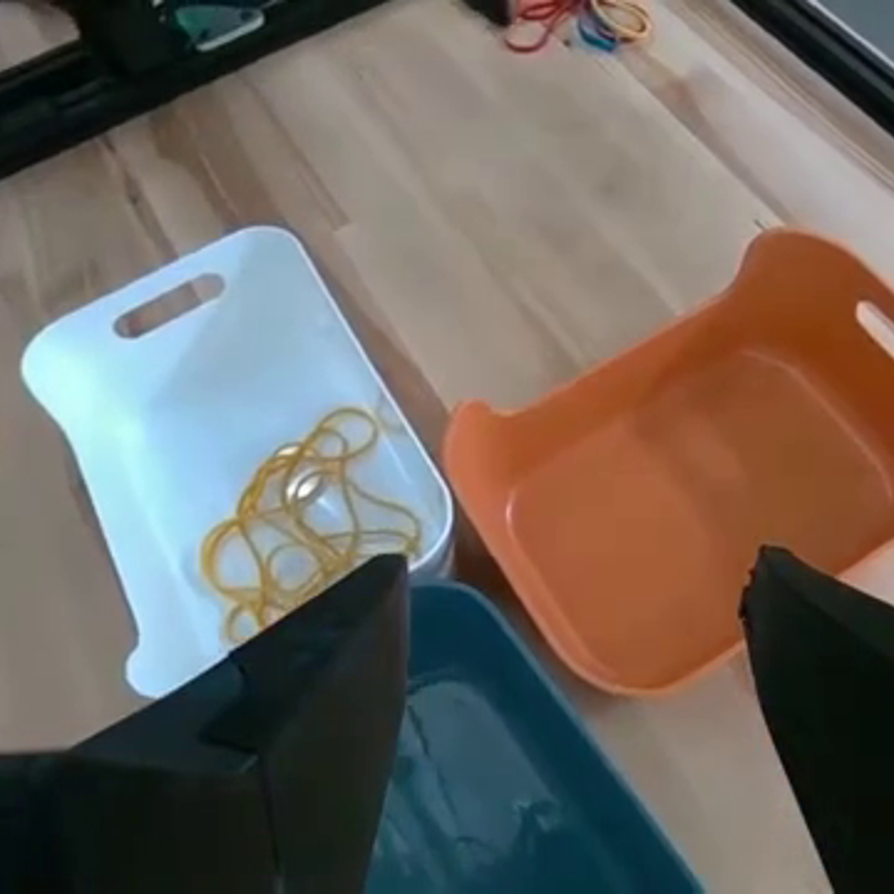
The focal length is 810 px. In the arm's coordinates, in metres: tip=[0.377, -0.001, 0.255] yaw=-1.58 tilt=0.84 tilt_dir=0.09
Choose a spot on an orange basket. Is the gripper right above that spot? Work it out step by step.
Orange basket: at (790, 425)
Spot straight below the gripper: (609, 755)
Error right in the image: about 0.099 m
Error up in the image: about 0.162 m
Image right, in the arm's axes = (cos(yaw), sin(yaw)) = (cos(-1.58), sin(-1.58)) = (-0.009, -1.000)
Image up, in the arm's axes = (-sin(yaw), cos(yaw)) = (1.000, -0.009)
Move = error right * image right + error up * image up = 0.099 * (-0.009, -1.000) + 0.162 * (1.000, -0.009) = (0.161, -0.100) m
New position = tip + move = (0.377, -0.001) + (0.161, -0.100) = (0.538, -0.101) m
Distance to move = sqrt(0.161^2 + (-0.100)^2) = 0.190 m
Lined up (within 0.02 m)? 0.190 >= 0.02, so no
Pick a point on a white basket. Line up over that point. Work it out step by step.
White basket: at (175, 401)
Spot straight below the gripper: (609, 755)
Error right in the image: about -0.223 m
Error up in the image: about 0.187 m
Image right, in the arm's axes = (cos(yaw), sin(yaw)) = (cos(-1.58), sin(-1.58)) = (-0.009, -1.000)
Image up, in the arm's axes = (-sin(yaw), cos(yaw)) = (1.000, -0.009)
Move = error right * image right + error up * image up = -0.223 * (-0.009, -1.000) + 0.187 * (1.000, -0.009) = (0.189, 0.221) m
New position = tip + move = (0.377, -0.001) + (0.189, 0.221) = (0.566, 0.220) m
Distance to move = sqrt(0.189^2 + 0.221^2) = 0.291 m
Lined up before moving (within 0.02 m)? 0.291 >= 0.02, so no
